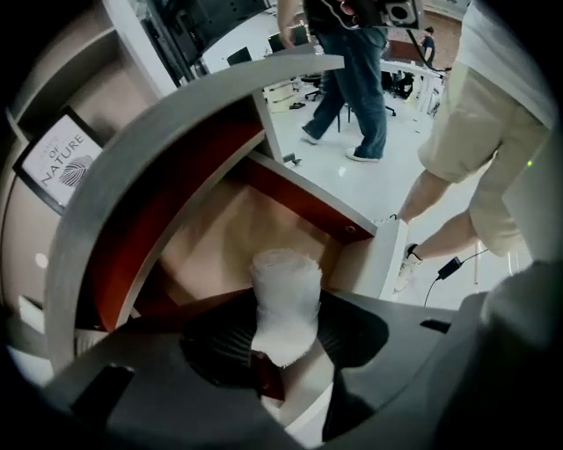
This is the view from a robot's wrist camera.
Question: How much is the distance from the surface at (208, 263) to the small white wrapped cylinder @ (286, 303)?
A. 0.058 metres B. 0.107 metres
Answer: B.

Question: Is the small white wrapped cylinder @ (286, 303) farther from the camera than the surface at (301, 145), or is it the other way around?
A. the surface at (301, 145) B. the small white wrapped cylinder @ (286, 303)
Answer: A.

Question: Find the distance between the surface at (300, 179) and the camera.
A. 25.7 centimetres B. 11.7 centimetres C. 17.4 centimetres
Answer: B.

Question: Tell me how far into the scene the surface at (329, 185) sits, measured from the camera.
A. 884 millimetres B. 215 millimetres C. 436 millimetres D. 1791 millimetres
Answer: A.

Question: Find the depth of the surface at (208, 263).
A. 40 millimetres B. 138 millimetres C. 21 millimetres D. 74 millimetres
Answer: B.

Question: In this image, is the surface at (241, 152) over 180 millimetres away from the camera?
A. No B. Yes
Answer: A.

